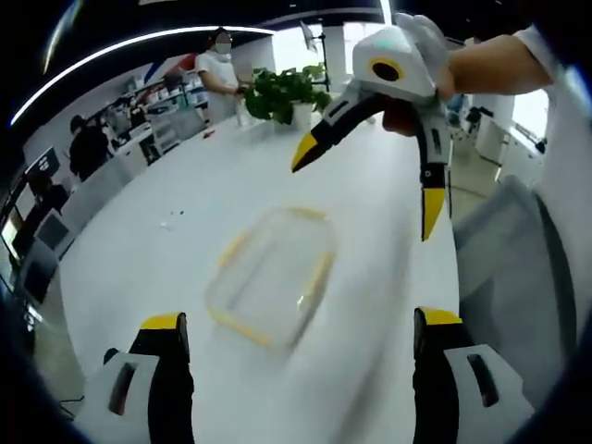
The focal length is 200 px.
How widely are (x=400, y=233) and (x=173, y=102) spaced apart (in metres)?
5.351

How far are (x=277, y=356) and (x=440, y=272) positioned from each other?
272 millimetres

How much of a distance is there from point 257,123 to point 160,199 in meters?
0.638

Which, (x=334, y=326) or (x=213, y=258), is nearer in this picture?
(x=334, y=326)

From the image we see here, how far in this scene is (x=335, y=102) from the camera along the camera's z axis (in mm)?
195

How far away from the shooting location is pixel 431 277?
0.814ft

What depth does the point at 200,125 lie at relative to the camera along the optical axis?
209.9 centimetres

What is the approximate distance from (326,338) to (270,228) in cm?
21.6

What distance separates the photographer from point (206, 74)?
1.016 meters

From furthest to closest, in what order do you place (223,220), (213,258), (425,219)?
(223,220), (213,258), (425,219)

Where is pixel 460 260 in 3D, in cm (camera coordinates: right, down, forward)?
(30.0, 7.1, 27.5)

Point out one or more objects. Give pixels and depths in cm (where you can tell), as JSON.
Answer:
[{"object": "white desk", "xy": [148, 250], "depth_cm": 34.1}, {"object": "clear plastic container", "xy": [271, 276]}]

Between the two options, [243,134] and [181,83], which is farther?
[181,83]

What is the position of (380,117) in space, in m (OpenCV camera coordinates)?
(0.416, -0.547, 0.860)

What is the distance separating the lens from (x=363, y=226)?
0.340 metres

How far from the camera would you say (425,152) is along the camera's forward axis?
0.149 metres

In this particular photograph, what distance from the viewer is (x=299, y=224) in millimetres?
359

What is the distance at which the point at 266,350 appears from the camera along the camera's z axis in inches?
8.08
